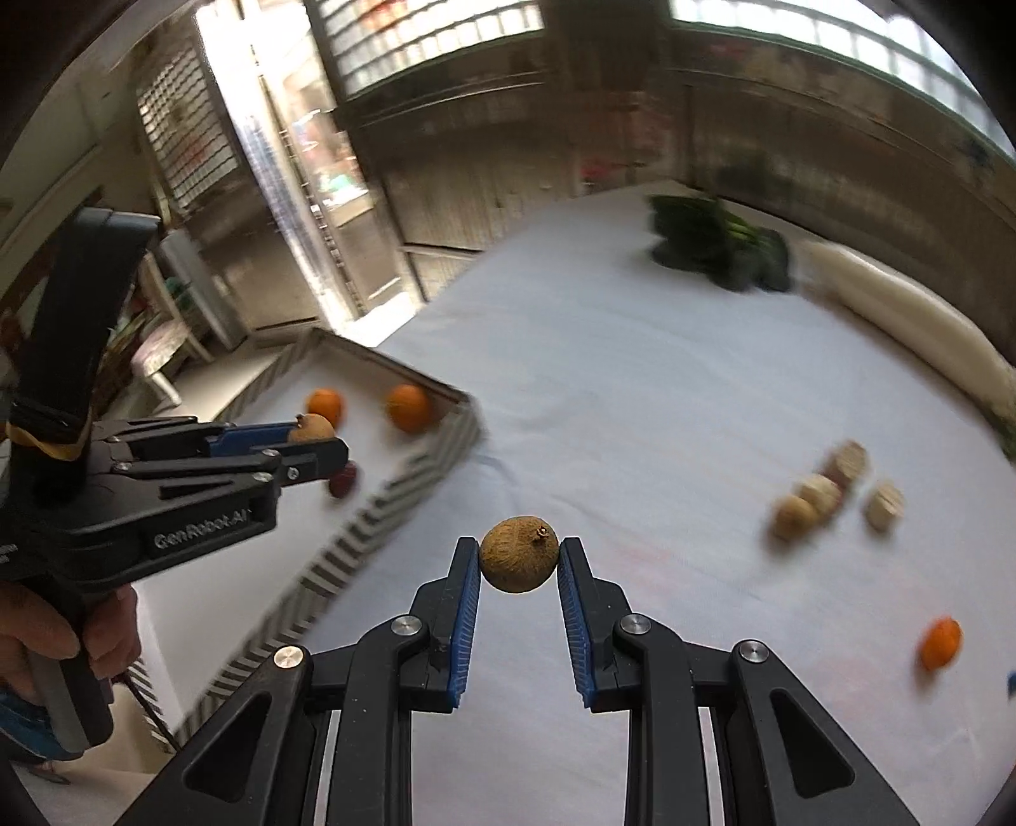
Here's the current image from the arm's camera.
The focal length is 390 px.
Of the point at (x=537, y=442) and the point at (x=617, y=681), the point at (x=617, y=681) is higher.
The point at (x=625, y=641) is 11.2 centimeters above the tabletop.
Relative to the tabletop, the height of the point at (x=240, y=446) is 9.8 centimeters.
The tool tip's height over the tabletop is 7.4 centimeters.
